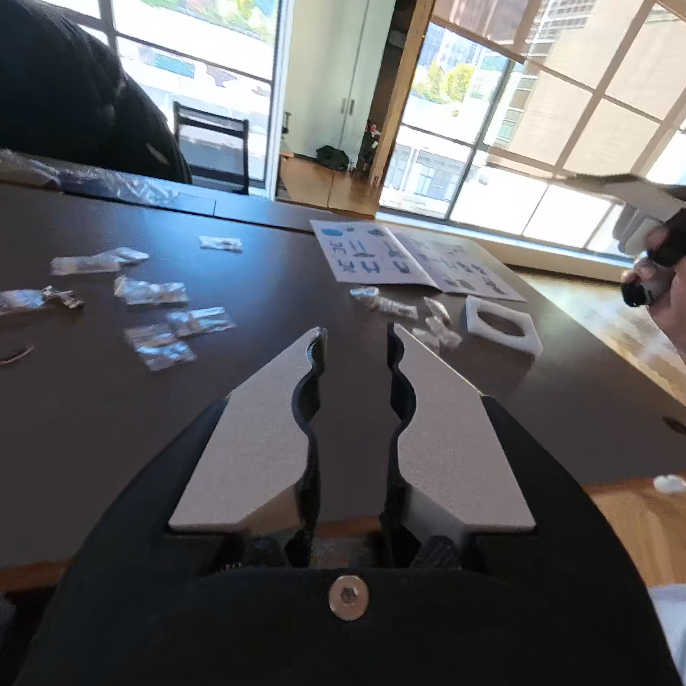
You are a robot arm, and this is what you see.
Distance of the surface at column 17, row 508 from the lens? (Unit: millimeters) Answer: 209 millimeters
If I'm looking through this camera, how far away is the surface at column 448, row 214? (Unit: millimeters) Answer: 4200 millimeters
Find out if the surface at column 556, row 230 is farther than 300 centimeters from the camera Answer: Yes
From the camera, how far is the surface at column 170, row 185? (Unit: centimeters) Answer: 73.0 centimeters
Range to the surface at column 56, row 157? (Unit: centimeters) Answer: 78.7 centimeters
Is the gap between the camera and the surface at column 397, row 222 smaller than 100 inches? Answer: No
